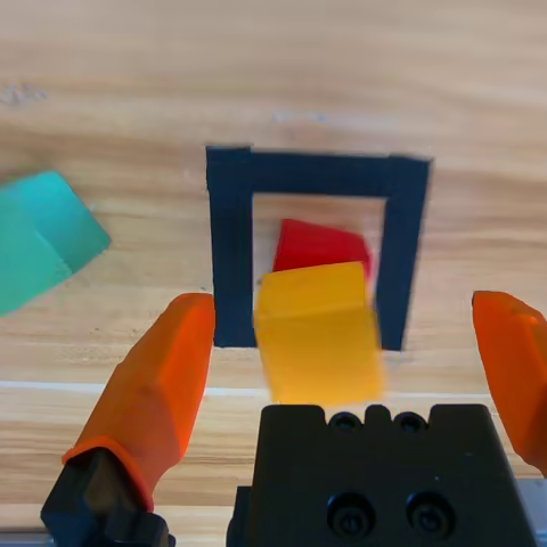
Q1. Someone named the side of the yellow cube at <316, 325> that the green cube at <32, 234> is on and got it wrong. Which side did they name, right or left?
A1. right

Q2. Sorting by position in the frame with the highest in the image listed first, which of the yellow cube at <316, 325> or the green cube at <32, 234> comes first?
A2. the green cube

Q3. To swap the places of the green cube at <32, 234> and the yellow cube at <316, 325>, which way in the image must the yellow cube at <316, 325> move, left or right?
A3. left

